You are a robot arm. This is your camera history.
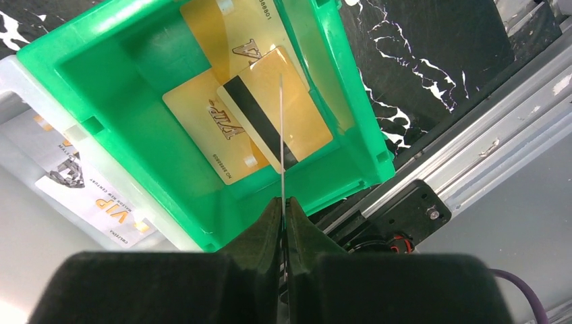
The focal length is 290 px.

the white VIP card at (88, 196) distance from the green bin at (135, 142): 11.8 cm.
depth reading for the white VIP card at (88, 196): 22.3 cm.
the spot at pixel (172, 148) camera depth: 18.0 cm.
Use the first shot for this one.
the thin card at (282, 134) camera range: 21.9 cm.
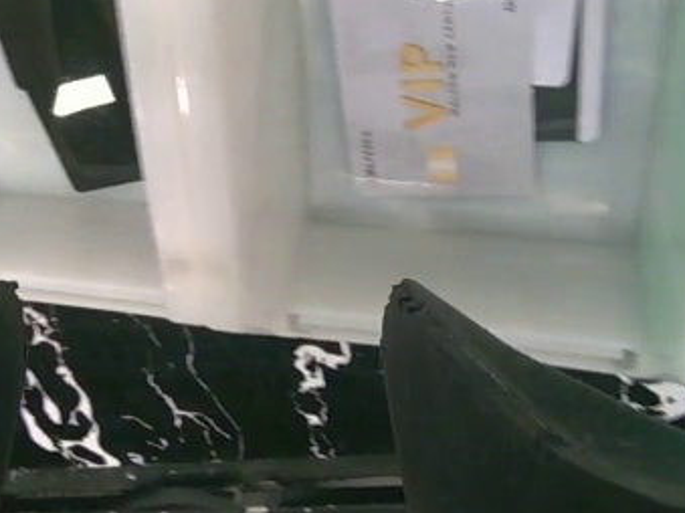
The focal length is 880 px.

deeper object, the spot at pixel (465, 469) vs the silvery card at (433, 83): The silvery card at (433, 83).
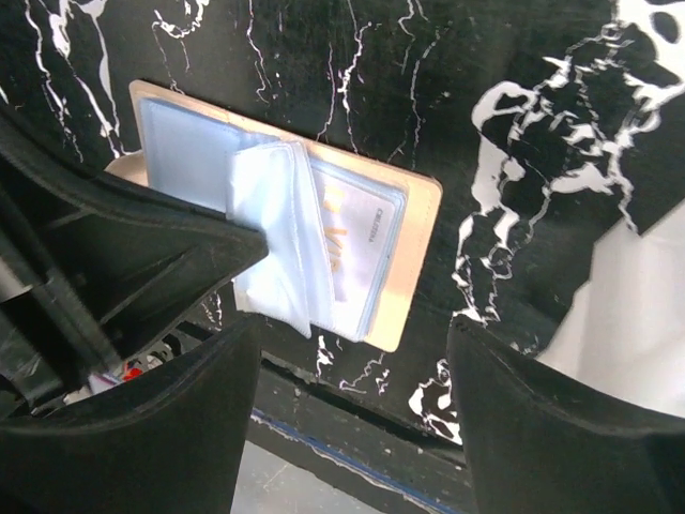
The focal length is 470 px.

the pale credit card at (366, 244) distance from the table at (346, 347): 8.7 cm.
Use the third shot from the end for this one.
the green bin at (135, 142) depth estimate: 14.2 cm.
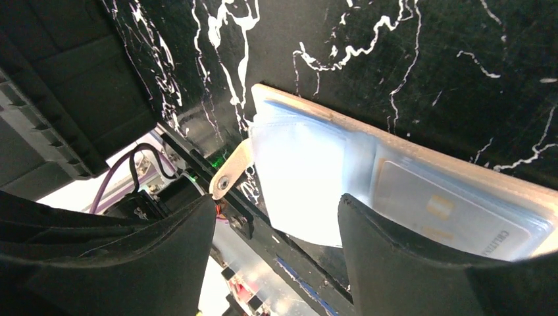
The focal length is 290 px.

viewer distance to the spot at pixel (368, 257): 9.7 cm.
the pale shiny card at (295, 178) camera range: 16.8 cm.
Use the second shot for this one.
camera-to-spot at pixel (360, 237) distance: 28.4 cm.
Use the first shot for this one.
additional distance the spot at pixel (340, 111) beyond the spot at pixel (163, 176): 3.1 cm.
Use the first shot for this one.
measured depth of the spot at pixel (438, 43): 22.4 cm.
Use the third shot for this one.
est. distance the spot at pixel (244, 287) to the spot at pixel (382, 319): 8.9 cm.
